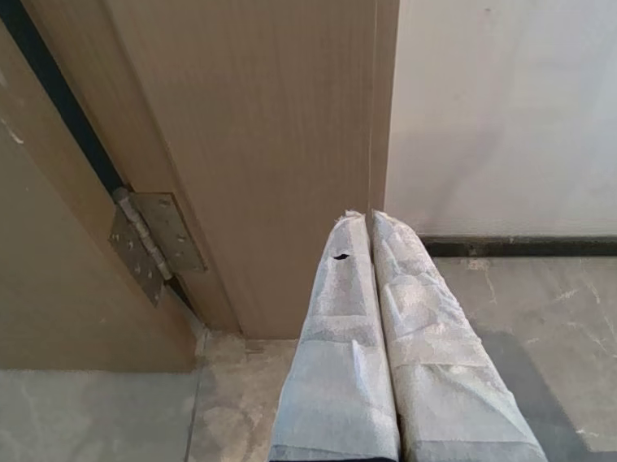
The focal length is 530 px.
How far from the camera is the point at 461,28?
532 millimetres

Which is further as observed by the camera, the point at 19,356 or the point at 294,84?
the point at 19,356

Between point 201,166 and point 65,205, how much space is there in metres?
0.116

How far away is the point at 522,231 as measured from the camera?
81.7 cm

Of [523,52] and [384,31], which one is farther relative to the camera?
[523,52]

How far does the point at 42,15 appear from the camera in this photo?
0.383m

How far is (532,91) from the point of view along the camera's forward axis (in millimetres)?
593

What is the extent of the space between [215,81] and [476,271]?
0.590 meters

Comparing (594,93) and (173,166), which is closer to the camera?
(173,166)

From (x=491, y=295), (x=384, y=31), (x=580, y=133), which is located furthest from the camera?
(x=491, y=295)

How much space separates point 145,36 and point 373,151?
201mm

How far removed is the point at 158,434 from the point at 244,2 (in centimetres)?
57.7

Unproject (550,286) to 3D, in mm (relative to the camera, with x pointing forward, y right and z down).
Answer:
(827, 384, 88)

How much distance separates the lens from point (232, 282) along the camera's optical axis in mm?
649

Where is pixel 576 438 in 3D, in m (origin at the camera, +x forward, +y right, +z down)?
(0.690, 0.362, 0.281)

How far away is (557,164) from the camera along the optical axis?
0.689 m

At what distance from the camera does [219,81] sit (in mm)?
402

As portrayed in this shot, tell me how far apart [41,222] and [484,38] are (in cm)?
45.4

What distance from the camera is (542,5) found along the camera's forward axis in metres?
0.508

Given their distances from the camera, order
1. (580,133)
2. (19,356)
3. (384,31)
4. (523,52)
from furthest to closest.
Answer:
(19,356), (580,133), (523,52), (384,31)

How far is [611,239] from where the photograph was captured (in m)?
0.829

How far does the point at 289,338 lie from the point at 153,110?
446mm

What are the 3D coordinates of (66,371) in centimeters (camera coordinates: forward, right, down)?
(76.0, -34.8, 20.3)
